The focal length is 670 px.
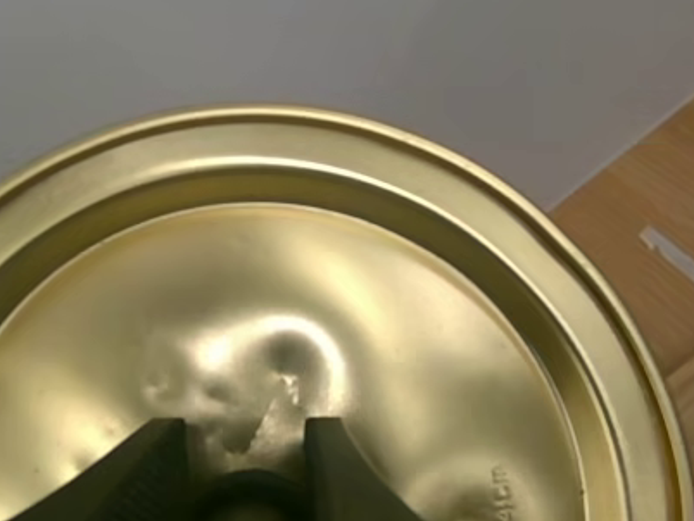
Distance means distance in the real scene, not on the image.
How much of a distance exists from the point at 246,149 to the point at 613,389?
0.09 metres

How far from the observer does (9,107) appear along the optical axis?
0.690 ft

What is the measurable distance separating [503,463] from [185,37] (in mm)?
175

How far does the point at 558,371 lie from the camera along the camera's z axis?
13.6 cm

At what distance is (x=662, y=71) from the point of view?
1.517 feet

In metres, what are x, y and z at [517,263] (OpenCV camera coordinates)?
(0.033, 0.001, 0.133)

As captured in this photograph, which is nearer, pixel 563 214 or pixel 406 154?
pixel 406 154

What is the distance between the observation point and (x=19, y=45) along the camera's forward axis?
0.20 m

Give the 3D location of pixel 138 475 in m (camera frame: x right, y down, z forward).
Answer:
(-0.031, 0.032, 0.097)

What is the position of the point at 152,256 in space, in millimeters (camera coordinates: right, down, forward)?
(-39, -1, 134)

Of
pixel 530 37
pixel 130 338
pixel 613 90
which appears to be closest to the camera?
pixel 130 338

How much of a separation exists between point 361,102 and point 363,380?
0.642 feet

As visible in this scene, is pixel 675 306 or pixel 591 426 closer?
pixel 591 426

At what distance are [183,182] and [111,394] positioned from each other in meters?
0.04

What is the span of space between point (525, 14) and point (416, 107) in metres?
0.07

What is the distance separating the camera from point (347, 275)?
0.14 metres

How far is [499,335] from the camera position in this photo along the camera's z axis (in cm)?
13.8

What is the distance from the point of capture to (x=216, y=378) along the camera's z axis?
0.433 feet

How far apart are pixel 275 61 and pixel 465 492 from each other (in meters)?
0.18

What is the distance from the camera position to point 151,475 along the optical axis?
10.2cm

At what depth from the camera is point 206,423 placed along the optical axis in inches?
5.20

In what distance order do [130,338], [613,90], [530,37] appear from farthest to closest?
[613,90] > [530,37] > [130,338]

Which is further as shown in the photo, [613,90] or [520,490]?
[613,90]
